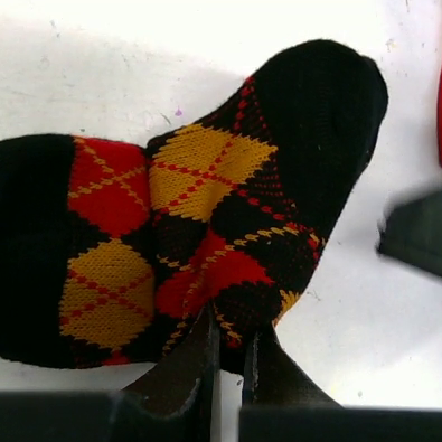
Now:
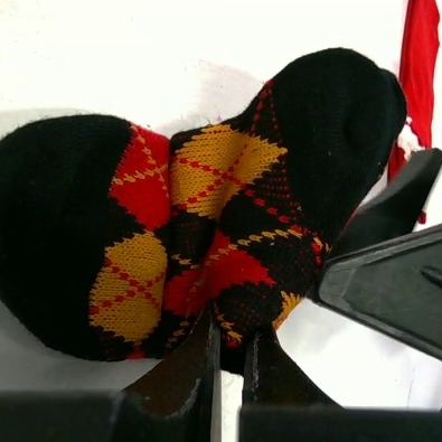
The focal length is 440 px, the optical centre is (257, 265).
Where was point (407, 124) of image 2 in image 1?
out of view
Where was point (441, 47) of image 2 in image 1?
out of view
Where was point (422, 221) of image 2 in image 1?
out of view
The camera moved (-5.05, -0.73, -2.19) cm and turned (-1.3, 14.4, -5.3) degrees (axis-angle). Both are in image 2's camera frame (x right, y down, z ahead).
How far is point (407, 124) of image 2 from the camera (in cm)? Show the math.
Match in image 1: out of view, so can't triangulate
Depth ≈ 36.5 cm
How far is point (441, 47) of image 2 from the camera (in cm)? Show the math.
Match in image 1: out of view, so can't triangulate
Depth ≈ 52.8 cm
